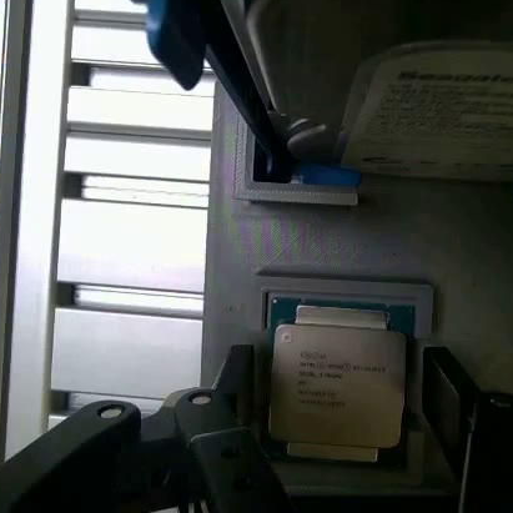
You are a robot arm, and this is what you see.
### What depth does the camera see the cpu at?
5.9 in

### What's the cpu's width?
1.6 in

